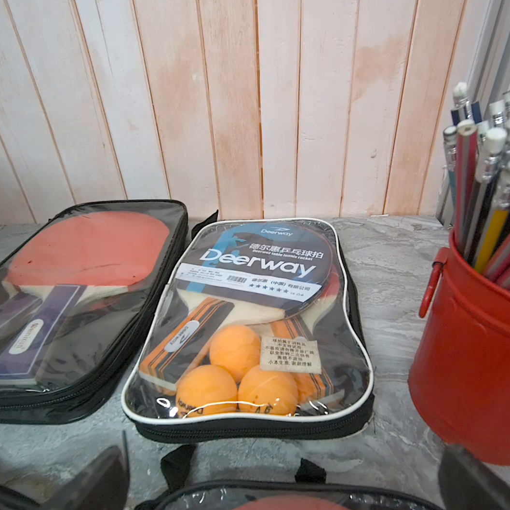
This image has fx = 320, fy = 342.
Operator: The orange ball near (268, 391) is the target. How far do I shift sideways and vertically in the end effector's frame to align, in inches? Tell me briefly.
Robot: Go 0.6in left and 2.5in down.
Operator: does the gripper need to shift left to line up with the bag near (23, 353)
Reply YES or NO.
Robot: YES
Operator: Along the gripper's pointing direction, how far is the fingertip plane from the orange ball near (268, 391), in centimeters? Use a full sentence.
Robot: Along where the gripper points, the separation between its tips and the orange ball near (268, 391) is 9.4cm.
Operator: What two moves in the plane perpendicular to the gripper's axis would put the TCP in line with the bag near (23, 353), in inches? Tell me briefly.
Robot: It's 7.8in left and 2.5in down in the gripper's frame.
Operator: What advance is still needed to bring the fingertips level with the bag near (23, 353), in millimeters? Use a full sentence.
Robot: In the gripper's forward direction, the gap from the tips to the bag near (23, 353) measures 128mm.
